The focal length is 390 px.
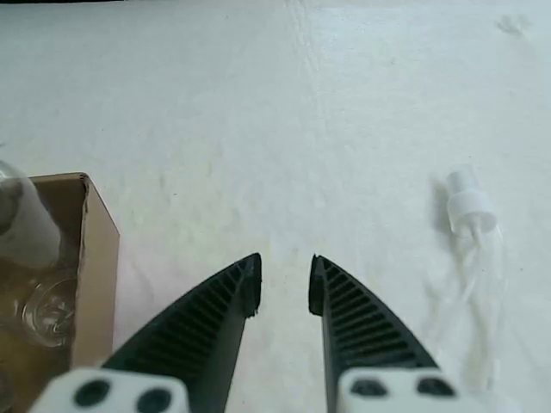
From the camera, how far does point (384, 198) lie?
24.1 centimetres

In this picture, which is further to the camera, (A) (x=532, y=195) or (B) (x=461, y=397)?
(A) (x=532, y=195)

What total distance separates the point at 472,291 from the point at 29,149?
0.28 meters

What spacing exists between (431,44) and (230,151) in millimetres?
211

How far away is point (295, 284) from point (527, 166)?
7.17 inches

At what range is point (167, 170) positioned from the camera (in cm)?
24.5

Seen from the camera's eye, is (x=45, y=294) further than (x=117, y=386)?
Yes

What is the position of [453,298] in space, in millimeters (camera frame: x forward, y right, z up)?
(206, 90, -48)

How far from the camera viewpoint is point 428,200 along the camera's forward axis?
242 mm

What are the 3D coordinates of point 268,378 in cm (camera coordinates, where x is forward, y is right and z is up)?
(17.9, -0.7, -7.9)

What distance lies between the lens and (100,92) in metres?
0.28

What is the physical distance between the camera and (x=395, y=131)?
0.28 meters

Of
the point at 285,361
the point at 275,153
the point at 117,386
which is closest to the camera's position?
the point at 117,386

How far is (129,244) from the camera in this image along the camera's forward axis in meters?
0.21

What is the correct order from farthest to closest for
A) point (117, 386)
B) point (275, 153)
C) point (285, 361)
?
1. point (275, 153)
2. point (285, 361)
3. point (117, 386)

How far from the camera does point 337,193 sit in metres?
0.24

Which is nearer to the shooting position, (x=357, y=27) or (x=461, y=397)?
(x=461, y=397)

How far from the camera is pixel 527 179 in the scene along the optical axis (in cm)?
25.7

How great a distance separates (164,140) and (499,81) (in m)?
0.27

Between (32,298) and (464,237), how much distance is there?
233mm

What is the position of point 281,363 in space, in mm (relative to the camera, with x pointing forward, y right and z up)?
(183, -1, -74)

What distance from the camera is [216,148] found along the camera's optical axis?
257 millimetres
